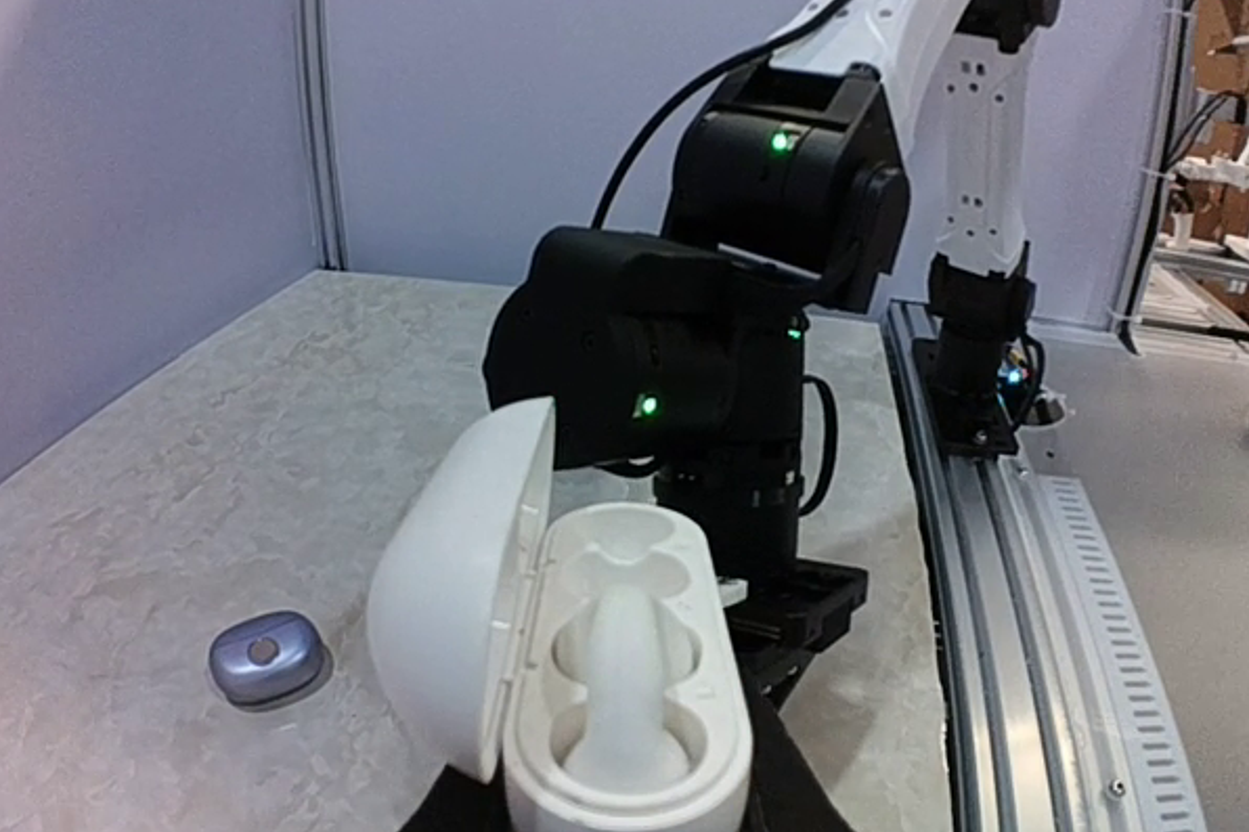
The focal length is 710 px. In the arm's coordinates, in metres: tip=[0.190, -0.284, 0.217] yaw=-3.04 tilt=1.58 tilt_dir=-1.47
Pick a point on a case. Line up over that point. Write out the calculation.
Case: at (625, 719)
Spot straight below the gripper: (625, 698)
Error right in the image ≈ 0.000 m
Error up in the image ≈ -0.024 m
Image right, in the arm's axes = (cos(yaw), sin(yaw)) = (cos(-3.04), sin(-3.04)) = (-0.995, -0.101)
Image up, in the arm's axes = (-sin(yaw), cos(yaw)) = (0.101, -0.995)
Move = error right × image right + error up × image up = 0.000 × (-0.995, -0.101) + (-0.024) × (0.101, -0.995) = (-0.002, 0.024) m
Target = tip + move = (0.190, -0.284) + (-0.002, 0.024) = (0.188, -0.260) m
Length of the move = √((-0.002)² + 0.024²) = 0.024 m
Lined up before moving (within 0.02 m)? 0.024 ≥ 0.02, so no
